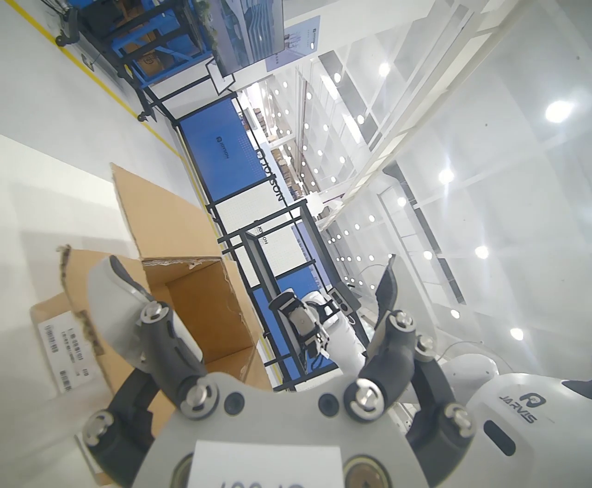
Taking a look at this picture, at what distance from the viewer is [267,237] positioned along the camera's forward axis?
3.348 metres

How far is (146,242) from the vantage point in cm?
26.5

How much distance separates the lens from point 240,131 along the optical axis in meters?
3.404

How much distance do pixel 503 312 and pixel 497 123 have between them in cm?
356.0

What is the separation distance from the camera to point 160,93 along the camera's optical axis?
292.7 cm

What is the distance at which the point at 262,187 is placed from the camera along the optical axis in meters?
3.375

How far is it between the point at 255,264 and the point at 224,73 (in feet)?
8.275

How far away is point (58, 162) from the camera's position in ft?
1.197

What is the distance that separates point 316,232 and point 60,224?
89.9 centimetres

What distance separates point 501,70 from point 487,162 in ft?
4.615

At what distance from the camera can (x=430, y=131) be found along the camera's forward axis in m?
4.313

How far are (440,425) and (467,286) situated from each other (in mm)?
6209

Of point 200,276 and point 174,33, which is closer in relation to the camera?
point 200,276

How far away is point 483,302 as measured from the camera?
4.513m

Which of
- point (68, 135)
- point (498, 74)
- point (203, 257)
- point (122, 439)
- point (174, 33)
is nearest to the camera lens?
point (122, 439)

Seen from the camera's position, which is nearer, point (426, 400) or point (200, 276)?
point (426, 400)

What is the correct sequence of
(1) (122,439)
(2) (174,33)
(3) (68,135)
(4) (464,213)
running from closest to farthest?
(1) (122,439) → (3) (68,135) → (2) (174,33) → (4) (464,213)

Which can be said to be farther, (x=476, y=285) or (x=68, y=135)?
(x=476, y=285)

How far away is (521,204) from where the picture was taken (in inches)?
132.55

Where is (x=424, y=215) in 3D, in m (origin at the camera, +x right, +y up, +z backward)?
(3.300, 0.760, -5.058)

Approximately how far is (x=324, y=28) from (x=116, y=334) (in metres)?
4.138

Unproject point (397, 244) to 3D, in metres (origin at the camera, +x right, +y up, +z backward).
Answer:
(3.044, 0.105, -5.805)

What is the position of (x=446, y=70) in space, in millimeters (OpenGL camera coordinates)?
(2687, 2929, -3379)
